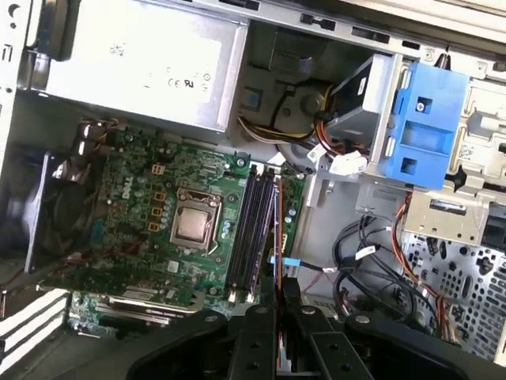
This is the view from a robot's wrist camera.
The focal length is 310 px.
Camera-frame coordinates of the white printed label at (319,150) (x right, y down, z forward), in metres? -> (0.072, -0.047, 0.343)
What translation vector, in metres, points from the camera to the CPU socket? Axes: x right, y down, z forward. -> (-0.065, 0.017, 0.365)
